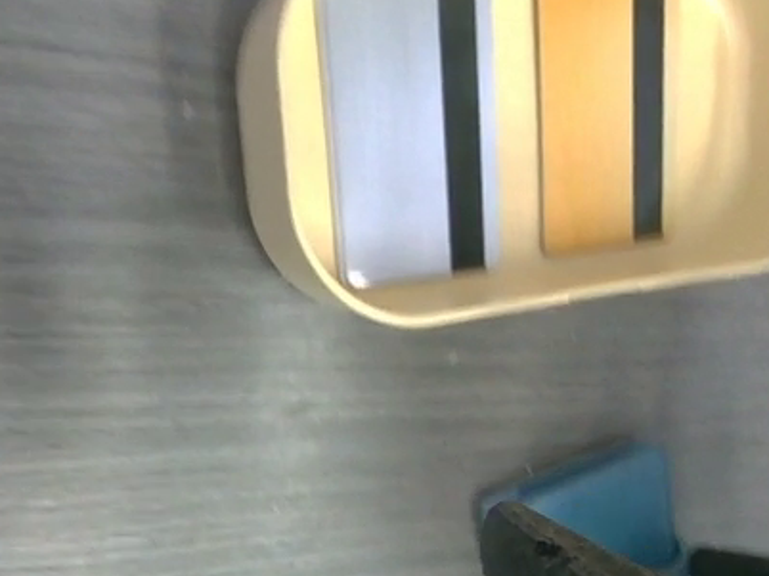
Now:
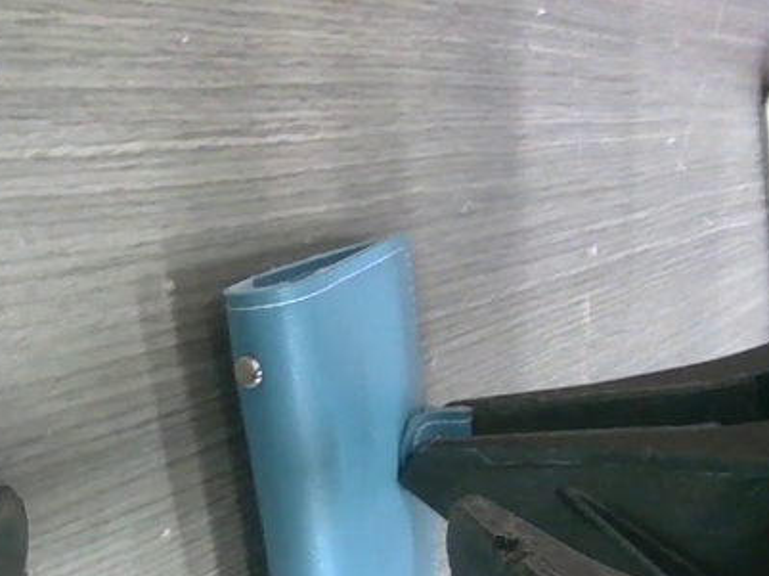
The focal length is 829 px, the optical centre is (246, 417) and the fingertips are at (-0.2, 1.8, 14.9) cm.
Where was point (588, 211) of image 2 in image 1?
out of view
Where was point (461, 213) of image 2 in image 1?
[763, 446]
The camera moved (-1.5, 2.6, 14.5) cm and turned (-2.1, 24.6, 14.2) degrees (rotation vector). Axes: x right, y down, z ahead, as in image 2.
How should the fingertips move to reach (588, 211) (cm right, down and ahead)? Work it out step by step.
Match in image 1: out of view, so can't triangulate
Estimated depth ≈ 30.6 cm
Right of the camera = (x − centre x) × depth / focal length = (588 − 246) × 30.6 / 829 = 12.6 cm
Down from the camera = (y − centre y) × depth / focal length = (211 − 417) × 30.6 / 829 = -7.6 cm
Offset = (right, down, depth) − fingertips = (12.6, -7.6, 30.6) − (-0.2, 1.8, 14.9) = (12.8, -9.4, 15.7) cm
Is that point where the fingertips would close? no
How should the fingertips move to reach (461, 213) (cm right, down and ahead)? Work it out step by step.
Match in image 1: (763, 446)
Lens distortion: small
Corrected for the turn = (763, 446) rotated by (2.1, -24.6, -14.2) degrees = (346, 344)
Disparity in y = 344 − 213 = 131 px
Pixels from centre = 344 − 417 = -73 px
Depth = (focal length × move down − pixels from centre × move ahead) / disparity = (829 × 2.6 − (-73) × 14.5) / 131 = (2155.4 − (-1058.5)) / 131 = 3213.9 / 131 = 24.5 cm
Right of the camera = (x − centre x) × depth / focal length = (461 − 246) × 24.5 / 829 = 6.4 cm
Down from the camera = (y − centre y) × depth / focal length = (213 − 417) × 24.5 / 829 = -6.0 cm
Offset = (right, down, depth) − fingertips = (6.4, -6.0, 24.5) − (-0.2, 1.8, 14.9) = (6.6, -7.8, 9.6) cm
Is that point where the fingertips would close? no
